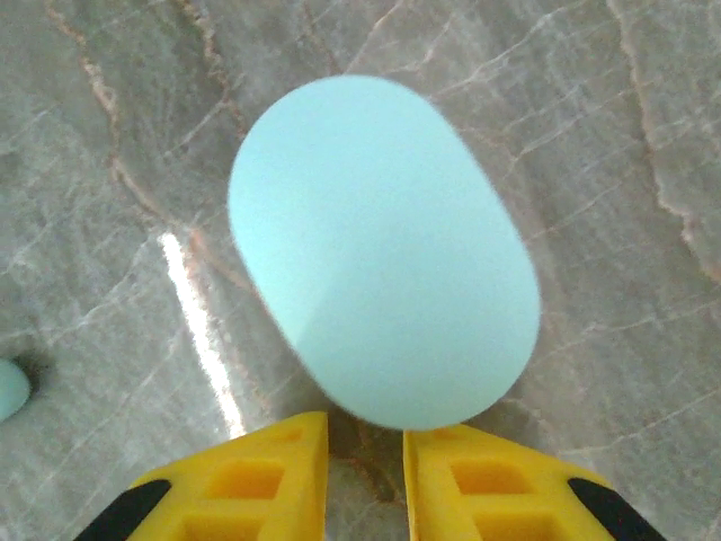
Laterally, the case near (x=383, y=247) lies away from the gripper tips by 0.1 inches to the right.
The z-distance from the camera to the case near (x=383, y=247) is 2.6 inches.
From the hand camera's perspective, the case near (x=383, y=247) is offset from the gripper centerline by 1.8 inches up.
